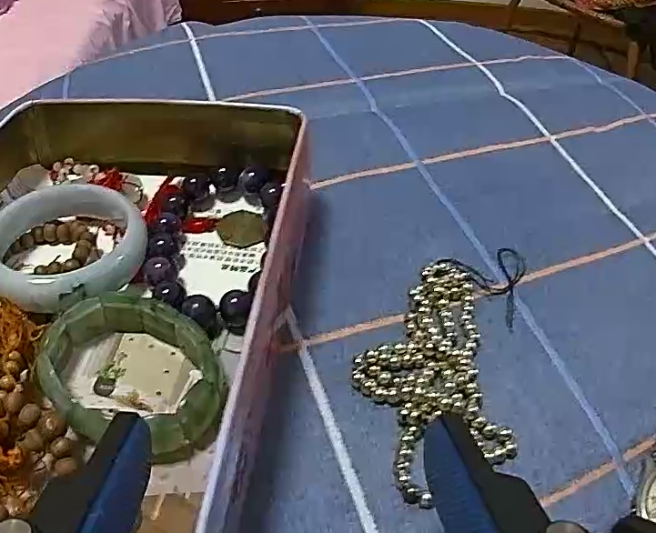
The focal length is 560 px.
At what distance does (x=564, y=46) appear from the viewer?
162.7 cm

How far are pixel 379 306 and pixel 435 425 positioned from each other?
10.7 cm

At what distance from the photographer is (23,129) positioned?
24.5cm

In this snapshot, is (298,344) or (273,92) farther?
(273,92)

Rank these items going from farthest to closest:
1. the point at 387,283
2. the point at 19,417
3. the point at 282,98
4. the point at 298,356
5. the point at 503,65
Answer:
the point at 503,65 → the point at 282,98 → the point at 387,283 → the point at 298,356 → the point at 19,417

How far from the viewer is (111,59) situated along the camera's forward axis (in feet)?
1.15

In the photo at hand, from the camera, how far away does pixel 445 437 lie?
0.352ft

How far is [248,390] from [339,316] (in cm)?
7.6

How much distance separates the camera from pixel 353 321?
0.21 metres

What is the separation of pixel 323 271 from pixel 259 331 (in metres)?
0.08

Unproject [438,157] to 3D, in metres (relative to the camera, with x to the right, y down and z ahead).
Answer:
(0.059, -0.057, 0.290)

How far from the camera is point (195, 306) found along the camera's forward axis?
19.7cm

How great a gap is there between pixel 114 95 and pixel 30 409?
0.23 meters

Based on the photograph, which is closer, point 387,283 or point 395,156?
point 387,283

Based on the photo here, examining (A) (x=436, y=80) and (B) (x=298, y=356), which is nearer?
(B) (x=298, y=356)

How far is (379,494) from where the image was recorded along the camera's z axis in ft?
0.54

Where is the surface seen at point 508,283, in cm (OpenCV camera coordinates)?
(7.6, 0.7, 23.0)

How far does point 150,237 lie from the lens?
8.84 inches

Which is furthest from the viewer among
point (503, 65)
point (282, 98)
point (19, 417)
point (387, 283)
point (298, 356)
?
point (503, 65)

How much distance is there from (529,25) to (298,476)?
201.2 cm

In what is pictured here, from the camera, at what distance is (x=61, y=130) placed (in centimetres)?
25.5

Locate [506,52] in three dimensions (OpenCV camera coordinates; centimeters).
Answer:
(13.5, -15.9, 38.2)

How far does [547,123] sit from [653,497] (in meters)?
0.23
